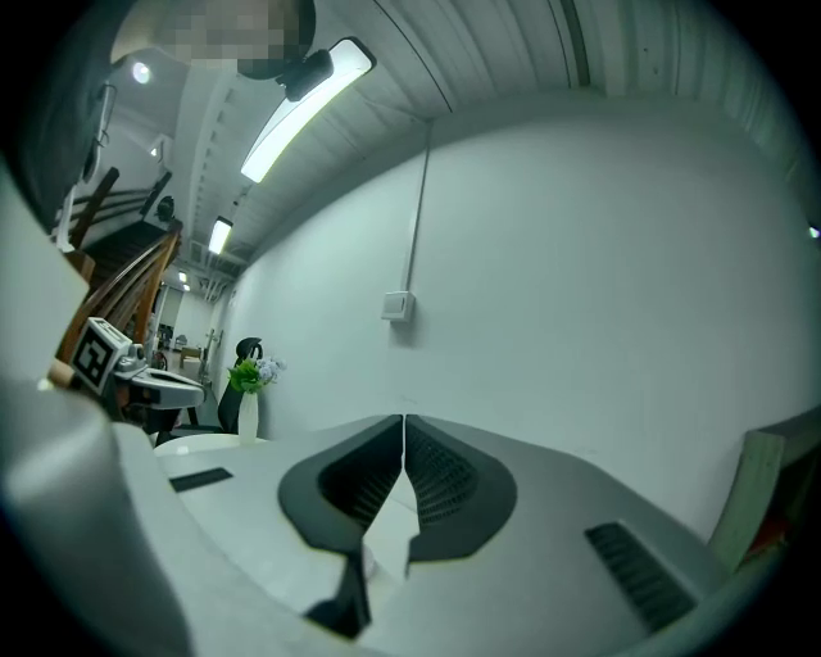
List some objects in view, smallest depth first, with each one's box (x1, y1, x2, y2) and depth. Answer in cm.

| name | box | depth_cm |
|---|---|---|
| white vase | [239, 394, 259, 444] | 53.8 |
| white wall switch box | [382, 291, 414, 322] | 57.2 |

